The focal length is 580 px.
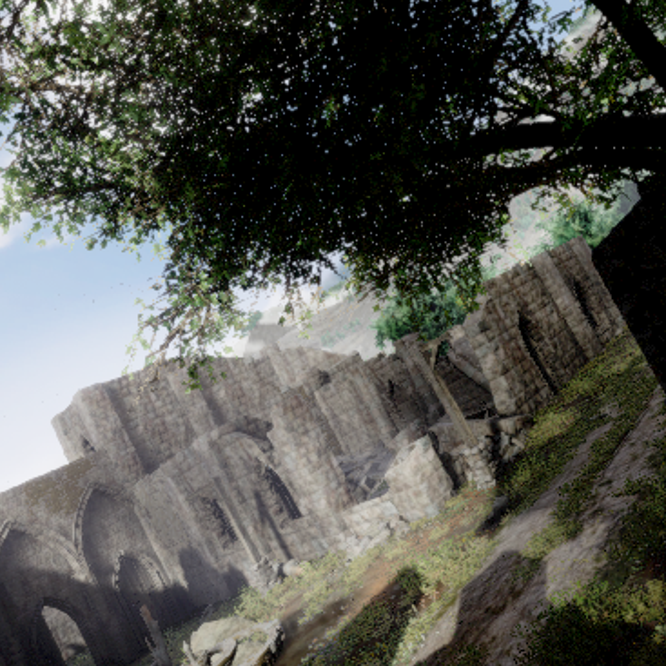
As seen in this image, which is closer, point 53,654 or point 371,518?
point 371,518

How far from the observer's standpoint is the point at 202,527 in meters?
28.6

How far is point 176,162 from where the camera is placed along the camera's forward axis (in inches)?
175

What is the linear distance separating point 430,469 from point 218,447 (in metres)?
10.9

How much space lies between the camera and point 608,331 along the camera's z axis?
97.8 ft

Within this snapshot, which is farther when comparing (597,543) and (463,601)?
(463,601)

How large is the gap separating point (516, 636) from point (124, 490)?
27.6 meters

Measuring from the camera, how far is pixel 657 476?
11.1m

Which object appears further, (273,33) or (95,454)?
(95,454)

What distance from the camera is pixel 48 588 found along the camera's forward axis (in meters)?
28.7

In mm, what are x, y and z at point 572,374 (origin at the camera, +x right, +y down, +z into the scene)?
(11147, 1972, 25868)

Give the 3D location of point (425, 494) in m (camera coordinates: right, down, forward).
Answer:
(2.89, 4.94, 17.58)

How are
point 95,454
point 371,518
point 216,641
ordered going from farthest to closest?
point 95,454 > point 371,518 > point 216,641

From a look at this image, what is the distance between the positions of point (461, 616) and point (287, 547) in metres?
14.8

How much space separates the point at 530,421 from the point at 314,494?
8.49m

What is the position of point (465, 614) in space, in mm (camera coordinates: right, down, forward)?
(2439, 5103, 10407)

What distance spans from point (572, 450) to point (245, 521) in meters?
14.7

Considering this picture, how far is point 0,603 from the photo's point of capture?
27.2m

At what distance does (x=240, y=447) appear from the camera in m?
24.4

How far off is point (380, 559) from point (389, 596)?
120 inches

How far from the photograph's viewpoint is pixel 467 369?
1272 inches

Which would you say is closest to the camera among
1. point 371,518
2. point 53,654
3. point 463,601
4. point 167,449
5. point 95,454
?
point 463,601

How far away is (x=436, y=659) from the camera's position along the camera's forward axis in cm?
965
